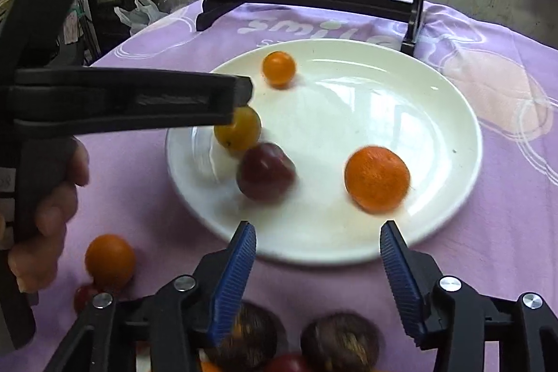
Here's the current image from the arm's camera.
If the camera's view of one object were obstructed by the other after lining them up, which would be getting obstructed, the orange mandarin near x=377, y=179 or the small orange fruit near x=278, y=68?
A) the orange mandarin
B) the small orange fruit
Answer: B) the small orange fruit
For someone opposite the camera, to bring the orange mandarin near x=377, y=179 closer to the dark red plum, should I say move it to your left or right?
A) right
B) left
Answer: A) right
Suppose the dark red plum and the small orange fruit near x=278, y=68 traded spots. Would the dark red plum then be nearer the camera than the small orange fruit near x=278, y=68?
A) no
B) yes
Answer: A) no
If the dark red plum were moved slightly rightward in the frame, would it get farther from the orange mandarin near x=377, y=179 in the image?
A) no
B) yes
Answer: A) no
